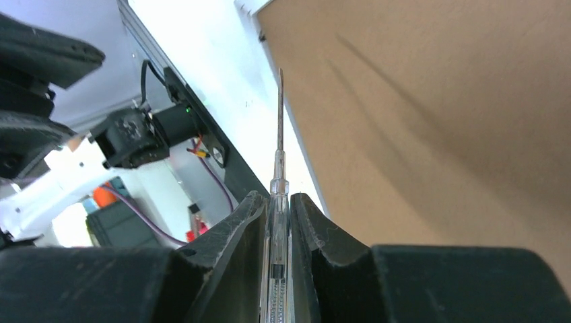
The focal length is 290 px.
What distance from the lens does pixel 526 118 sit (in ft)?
0.384

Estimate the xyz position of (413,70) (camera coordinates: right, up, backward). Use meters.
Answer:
(0.065, 0.045, -0.145)

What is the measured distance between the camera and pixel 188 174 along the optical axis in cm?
77.3

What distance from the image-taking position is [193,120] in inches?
19.05

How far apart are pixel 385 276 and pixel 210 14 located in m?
0.344

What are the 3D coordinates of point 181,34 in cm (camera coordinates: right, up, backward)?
(-14.1, 17.5, -40.2)

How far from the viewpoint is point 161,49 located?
1.638 feet

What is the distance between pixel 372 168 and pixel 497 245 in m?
0.081

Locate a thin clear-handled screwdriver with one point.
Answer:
(280, 134)

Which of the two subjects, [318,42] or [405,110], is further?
[318,42]

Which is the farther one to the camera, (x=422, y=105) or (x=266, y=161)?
(x=266, y=161)

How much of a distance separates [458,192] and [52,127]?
0.720 ft

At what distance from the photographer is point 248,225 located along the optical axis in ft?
0.308

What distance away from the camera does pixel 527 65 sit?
109 millimetres

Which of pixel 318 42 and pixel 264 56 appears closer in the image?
pixel 318 42

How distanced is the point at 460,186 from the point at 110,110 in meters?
0.796

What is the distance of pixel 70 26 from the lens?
0.543m

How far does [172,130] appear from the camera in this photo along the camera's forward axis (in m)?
0.467
